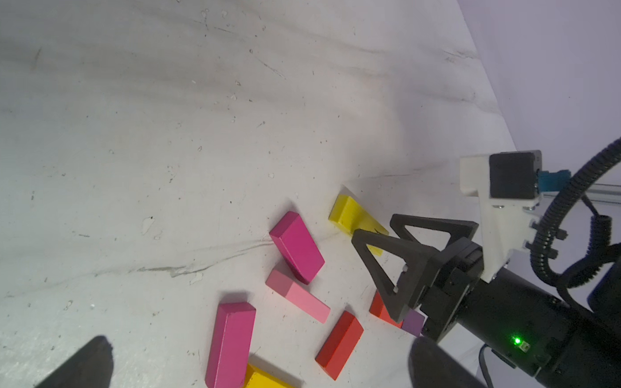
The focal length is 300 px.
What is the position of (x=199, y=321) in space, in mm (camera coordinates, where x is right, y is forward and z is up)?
(-86, 223, -92)

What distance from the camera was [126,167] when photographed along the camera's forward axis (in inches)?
6.84

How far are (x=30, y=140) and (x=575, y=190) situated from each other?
0.316 metres

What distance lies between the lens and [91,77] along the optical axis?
6.08 inches

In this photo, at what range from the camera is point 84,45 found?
0.150m

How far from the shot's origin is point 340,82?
0.984ft

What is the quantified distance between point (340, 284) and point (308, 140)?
15.7cm

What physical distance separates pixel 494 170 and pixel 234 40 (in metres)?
0.213

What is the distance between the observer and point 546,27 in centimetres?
47.2

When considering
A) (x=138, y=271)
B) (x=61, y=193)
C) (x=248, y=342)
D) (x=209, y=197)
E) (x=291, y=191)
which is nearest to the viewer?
(x=61, y=193)

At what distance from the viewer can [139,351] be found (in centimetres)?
19.4

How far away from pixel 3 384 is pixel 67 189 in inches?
4.18

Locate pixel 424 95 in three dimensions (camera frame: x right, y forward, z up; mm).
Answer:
(144, 412, 120)

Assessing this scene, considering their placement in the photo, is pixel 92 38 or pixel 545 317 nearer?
pixel 92 38

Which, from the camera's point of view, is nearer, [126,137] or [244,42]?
[126,137]

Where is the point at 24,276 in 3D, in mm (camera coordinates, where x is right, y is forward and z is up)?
(-158, 144, -43)

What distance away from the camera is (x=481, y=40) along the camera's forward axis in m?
0.506

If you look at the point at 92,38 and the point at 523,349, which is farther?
the point at 523,349

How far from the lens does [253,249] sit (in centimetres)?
25.1

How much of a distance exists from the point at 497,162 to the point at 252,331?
223mm

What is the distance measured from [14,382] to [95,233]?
8.7cm

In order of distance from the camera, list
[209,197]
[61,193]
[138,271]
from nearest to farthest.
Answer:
[61,193], [138,271], [209,197]

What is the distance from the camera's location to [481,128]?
55.3 centimetres
